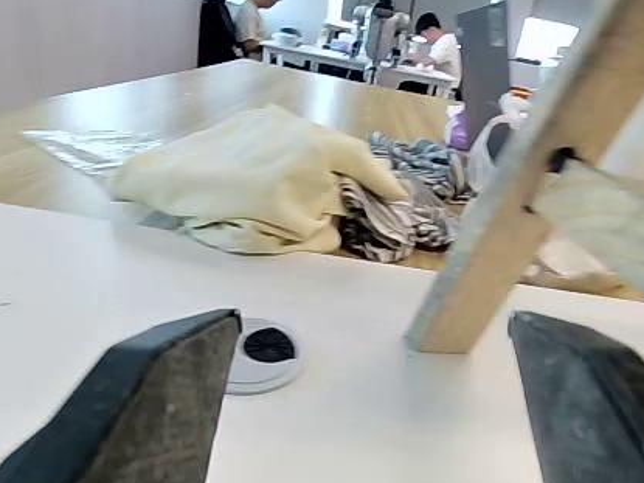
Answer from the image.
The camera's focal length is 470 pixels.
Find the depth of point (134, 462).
0.061m
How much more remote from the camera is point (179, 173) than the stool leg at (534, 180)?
0.142m
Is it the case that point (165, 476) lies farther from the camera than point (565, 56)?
no
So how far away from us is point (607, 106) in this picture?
0.190m
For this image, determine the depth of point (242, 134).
0.385m
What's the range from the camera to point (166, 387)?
0.071m
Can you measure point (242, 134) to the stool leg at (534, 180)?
0.244m
